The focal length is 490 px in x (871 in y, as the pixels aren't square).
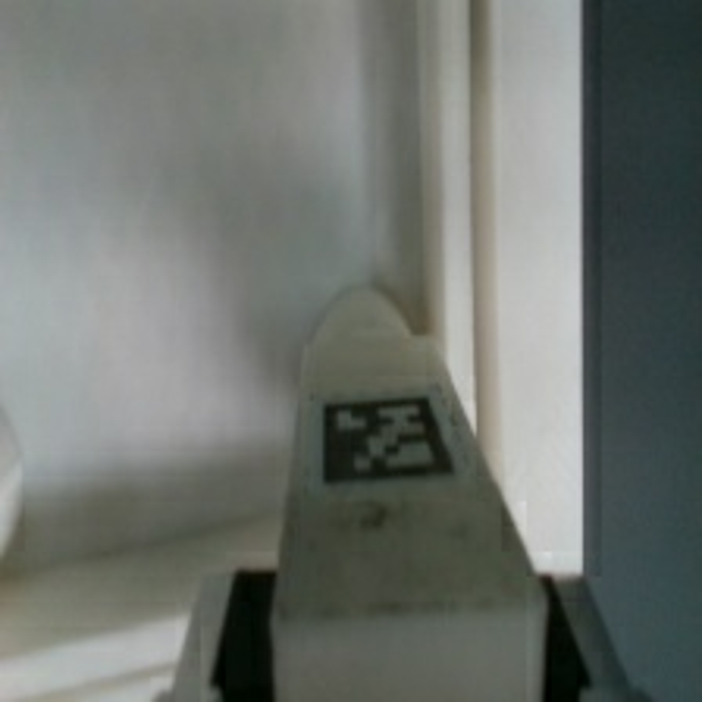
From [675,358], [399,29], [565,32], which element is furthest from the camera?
[675,358]

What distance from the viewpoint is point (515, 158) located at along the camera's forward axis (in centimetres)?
11.1

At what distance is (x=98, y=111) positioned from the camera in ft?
0.41

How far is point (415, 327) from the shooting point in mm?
137

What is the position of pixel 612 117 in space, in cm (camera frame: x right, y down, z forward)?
(7.2, -3.6, 13.9)

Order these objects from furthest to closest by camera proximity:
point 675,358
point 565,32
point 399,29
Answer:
point 675,358 > point 399,29 > point 565,32

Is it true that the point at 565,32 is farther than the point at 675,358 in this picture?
No

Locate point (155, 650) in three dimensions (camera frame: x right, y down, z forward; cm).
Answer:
(-4.9, 4.2, 12.2)

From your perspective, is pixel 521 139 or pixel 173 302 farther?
pixel 173 302

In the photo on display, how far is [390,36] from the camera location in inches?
5.01

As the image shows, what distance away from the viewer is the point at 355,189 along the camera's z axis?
0.13 meters

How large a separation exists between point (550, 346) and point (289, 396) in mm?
68

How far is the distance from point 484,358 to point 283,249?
0.06 m

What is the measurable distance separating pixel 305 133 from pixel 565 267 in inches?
2.63

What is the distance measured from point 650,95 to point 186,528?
0.484ft

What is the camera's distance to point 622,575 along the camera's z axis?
0.16m

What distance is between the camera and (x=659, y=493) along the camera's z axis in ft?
0.52

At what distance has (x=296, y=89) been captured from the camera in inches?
5.02

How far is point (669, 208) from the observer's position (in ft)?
0.47

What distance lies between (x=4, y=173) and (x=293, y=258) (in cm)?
7.4

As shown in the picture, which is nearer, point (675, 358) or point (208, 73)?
point (208, 73)

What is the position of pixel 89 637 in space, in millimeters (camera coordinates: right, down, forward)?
(-65, 40, 121)

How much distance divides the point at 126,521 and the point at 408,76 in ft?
0.34
